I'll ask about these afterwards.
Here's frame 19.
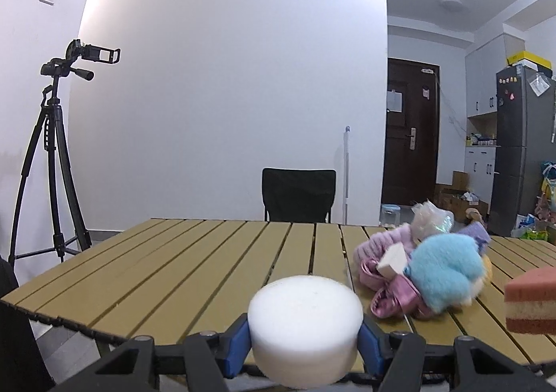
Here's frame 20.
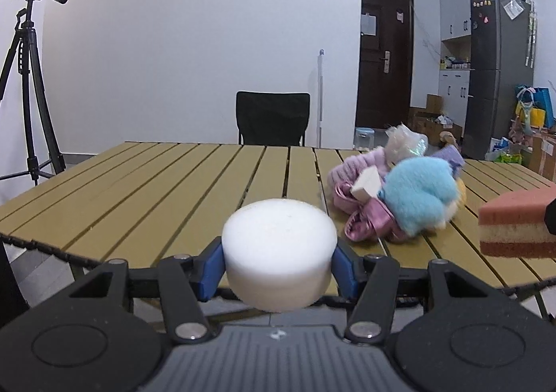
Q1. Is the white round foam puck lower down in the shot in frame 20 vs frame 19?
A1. No.

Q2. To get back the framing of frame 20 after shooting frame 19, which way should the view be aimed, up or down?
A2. Down.

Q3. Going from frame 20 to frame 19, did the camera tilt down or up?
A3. Up.

